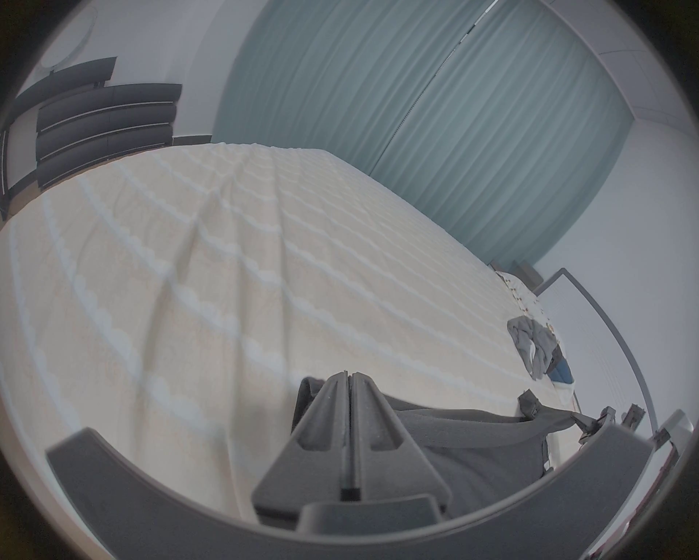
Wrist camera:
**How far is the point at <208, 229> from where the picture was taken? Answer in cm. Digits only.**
20.1

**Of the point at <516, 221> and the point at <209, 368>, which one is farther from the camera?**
point at <516, 221>

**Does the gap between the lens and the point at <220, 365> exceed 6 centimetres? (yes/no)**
yes

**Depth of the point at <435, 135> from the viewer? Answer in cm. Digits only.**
105.5

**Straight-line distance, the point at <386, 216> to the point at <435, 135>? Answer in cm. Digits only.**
105.2

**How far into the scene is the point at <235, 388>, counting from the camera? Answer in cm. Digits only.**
11.9

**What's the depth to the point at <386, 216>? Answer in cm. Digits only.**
60.0

